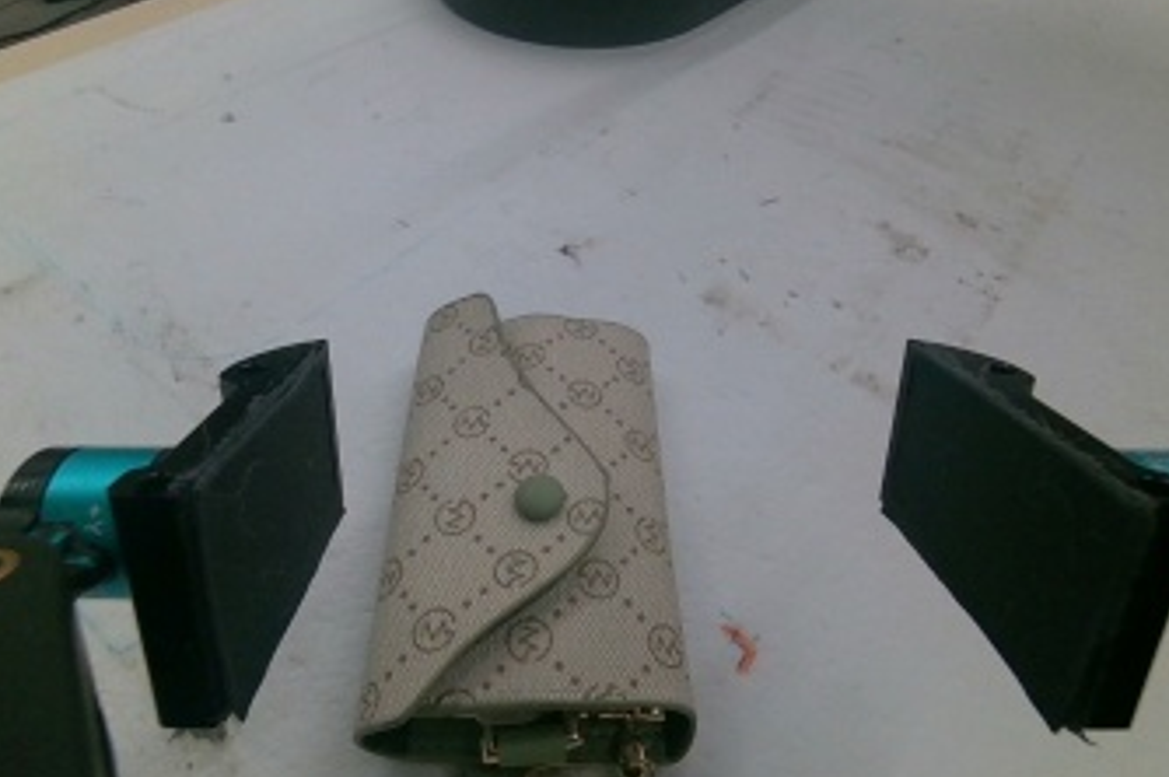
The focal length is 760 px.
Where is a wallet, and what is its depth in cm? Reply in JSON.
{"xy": [526, 677], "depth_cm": 13.7}
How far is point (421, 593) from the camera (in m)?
0.14
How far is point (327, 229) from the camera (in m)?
0.26
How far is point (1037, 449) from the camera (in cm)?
7.8
